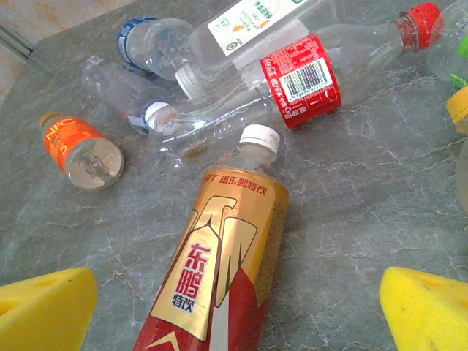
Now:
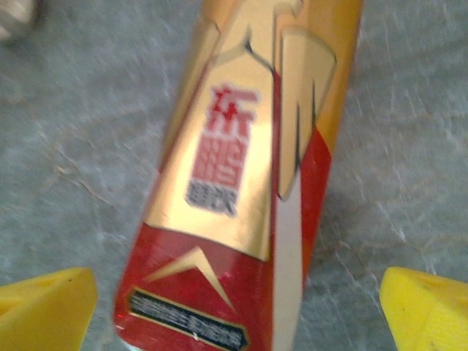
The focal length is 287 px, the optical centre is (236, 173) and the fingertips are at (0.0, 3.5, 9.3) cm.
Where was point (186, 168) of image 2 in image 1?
[173, 286]
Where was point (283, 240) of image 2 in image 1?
[215, 330]
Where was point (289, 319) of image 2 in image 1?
out of view
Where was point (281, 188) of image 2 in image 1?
[216, 300]
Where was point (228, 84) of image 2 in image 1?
[198, 243]
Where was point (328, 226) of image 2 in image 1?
[278, 329]
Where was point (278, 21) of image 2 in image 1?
[224, 213]
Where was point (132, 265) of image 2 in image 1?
[140, 339]
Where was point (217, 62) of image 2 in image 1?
[195, 232]
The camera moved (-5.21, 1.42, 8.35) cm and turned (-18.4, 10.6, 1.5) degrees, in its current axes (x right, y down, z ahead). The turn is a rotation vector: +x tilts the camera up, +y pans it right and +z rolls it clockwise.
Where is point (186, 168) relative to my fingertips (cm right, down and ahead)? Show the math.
In image 1: (173, 286)
Lens distortion: small
With the camera's turn undone = (173, 286) rotated by (18.4, -10.6, -1.5) degrees = (123, 194)
Shift in x = 123 − 186 = -63 px
Pixels from centre = 123 − 236 = -113 px
Depth = (focal length × move right − pixels from centre × move ahead) / shift = (287 × (-5.21) − (-113) × 8.35) / (-63) = (-1495.27 − (-943.55)) / (-63) = -551.72 / (-63) = 8.8 cm
Right of the camera = (x − centre x) × depth / focal length = (186 − 236) × 8.8 / 287 = -1.5 cm
Down from the camera = (y − centre y) × depth / focal length = (168 − 173) × 8.8 / 287 = -0.2 cm
From the fingertips = (right, down, depth) − fingertips = (-1.5, -0.2, 8.8) − (0.0, 3.5, 9.3) = (-1.5, -3.7, -0.5) cm
Is that point where the fingertips would close? no
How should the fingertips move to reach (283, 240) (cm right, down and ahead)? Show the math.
In image 1: (215, 330)
Lens distortion: small
With the camera's turn undone = (215, 330) rotated by (18.4, -10.6, -1.5) degrees = (168, 229)
Shift in x = 168 − 283 = -115 px
Pixels from centre = 168 − 236 = -68 px
Depth = (focal length × move right − pixels from centre × move ahead) / shift = (287 × (-5.21) − (-68) × 8.35) / (-115) = (-1495.27 − (-567.8)) / (-115) = -927.47 / (-115) = 8.1 cm
Right of the camera = (x − centre x) × depth / focal length = (283 − 236) × 8.1 / 287 = 1.3 cm
Down from the camera = (y − centre y) × depth / focal length = (240 − 173) × 8.1 / 287 = 1.9 cm
From the fingertips = (right, down, depth) − fingertips = (1.3, 1.9, 8.1) − (0.0, 3.5, 9.3) = (1.3, -1.6, -1.2) cm
Is that point where the fingertips would close? no
